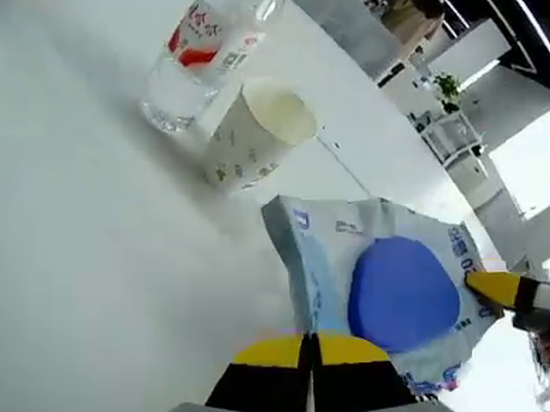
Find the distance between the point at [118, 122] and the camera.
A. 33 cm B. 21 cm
B
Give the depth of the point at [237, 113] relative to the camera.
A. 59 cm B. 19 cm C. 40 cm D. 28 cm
B
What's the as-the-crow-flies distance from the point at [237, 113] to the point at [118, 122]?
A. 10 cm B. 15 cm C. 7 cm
A
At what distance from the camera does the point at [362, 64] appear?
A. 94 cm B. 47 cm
A
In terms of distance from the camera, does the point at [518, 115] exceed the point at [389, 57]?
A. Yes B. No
A
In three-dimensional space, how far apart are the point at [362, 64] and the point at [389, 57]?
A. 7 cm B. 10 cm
B
